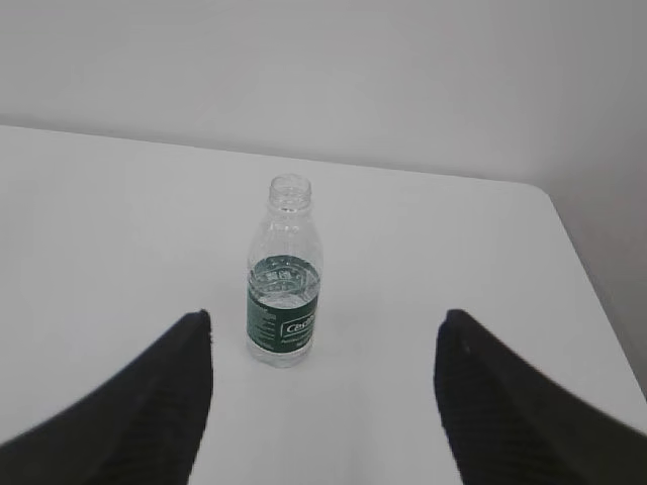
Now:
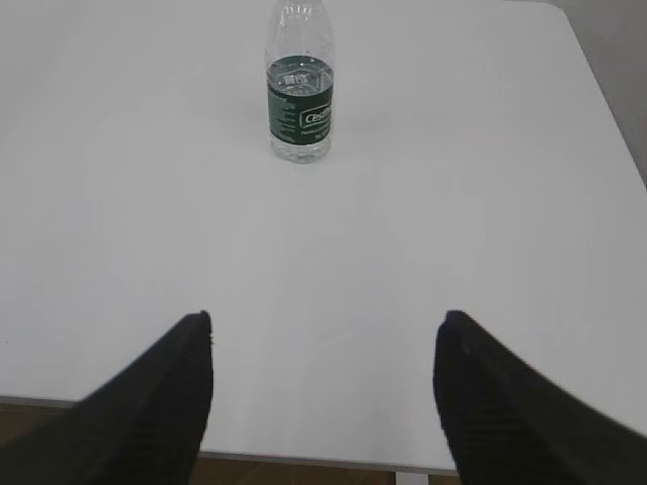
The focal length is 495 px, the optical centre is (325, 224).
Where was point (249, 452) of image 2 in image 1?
out of view
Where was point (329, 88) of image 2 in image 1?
[313, 298]
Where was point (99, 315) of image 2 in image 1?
out of view
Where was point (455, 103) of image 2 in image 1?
[445, 297]
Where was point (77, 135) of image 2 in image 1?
[31, 327]
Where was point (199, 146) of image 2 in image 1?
hidden
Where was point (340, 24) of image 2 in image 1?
[327, 200]
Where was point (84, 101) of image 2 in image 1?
[47, 283]
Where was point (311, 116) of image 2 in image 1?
[293, 326]
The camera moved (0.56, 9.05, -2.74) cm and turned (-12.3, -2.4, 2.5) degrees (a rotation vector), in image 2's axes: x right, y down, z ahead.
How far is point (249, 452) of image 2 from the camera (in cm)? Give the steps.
Match in image 1: out of view, so can't triangulate
Estimated depth ≈ 31.1 cm
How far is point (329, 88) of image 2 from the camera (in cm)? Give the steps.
Match in image 1: (313, 298)
Lens distortion: small
Corrected for the turn = (313, 298) rotated by (12.3, 2.4, -2.5) degrees = (335, 191)
Parallax in y = 191 - 88 = 103 px
Pixels from centre = 191 - 224 = -33 px
Depth = (focal length · move down - pixels from centre · move ahead) / parallax = (495 · 9.05 - (-33) · (-2.74)) / 103 = (4479.75 - 90.42) / 103 = 4389.33 / 103 = 42.6 cm
